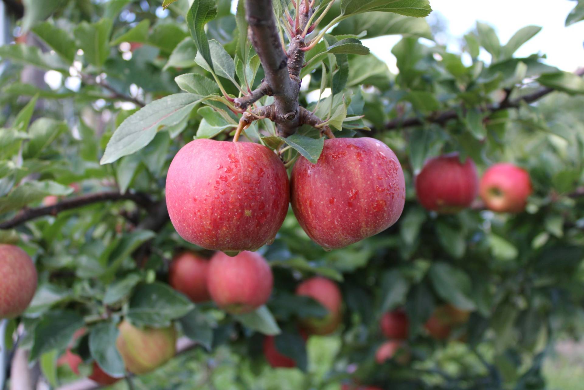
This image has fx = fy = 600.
Say the depth of the ripe red fruit seen at (227, 194). Measure in cm. A rough figure will do.
=> 37
What distance separates the surface at (230, 206) from the camera, in cm? A rough figure will do.
=> 37
what is distance of the green leaf seen at (148, 124) to the camera
Measure in cm. A rough figure will do.
=> 37
the depth at the surface at (205, 159), in cm? A rough figure will do.
=> 38
Estimate the distance between the camera and the surface at (258, 205). Measure in cm. A rough figure will do.
=> 37
What's the range from the camera to the surface at (234, 71), in cm? A rough figure will do.
=> 41
